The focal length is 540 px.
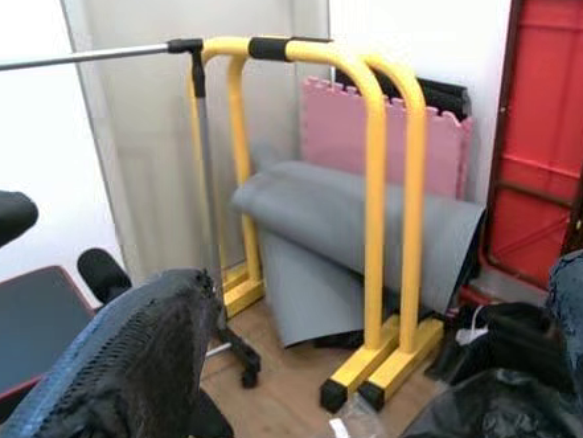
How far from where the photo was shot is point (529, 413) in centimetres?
91.7

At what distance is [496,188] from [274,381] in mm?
698

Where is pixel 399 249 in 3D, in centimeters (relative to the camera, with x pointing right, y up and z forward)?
(24.3, -6.8, 119.6)

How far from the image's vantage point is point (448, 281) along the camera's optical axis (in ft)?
3.876

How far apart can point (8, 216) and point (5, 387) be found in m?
0.557

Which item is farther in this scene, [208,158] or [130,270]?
[130,270]

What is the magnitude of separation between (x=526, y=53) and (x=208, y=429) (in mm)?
930

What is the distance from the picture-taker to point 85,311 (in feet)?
2.676

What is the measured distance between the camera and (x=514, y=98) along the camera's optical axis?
3.669ft

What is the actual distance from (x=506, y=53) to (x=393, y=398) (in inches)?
31.26

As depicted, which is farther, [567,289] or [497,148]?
[497,148]

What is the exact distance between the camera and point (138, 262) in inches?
55.92

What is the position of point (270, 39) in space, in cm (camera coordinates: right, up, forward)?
(-4.3, 37.4, 112.8)

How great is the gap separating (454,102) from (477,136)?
4.14 inches

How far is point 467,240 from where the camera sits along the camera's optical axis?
3.810 ft

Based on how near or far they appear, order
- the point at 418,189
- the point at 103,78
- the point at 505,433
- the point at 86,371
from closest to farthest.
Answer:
the point at 86,371 < the point at 505,433 < the point at 418,189 < the point at 103,78

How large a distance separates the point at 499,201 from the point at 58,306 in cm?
93.9

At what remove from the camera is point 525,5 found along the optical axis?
40.74 inches

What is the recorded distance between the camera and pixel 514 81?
1.106 meters

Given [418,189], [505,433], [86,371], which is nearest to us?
[86,371]

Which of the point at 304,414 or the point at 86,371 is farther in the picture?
the point at 304,414

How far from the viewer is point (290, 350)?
1.401 metres

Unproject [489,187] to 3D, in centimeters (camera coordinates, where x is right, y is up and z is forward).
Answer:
(45.8, 7.3, 122.1)
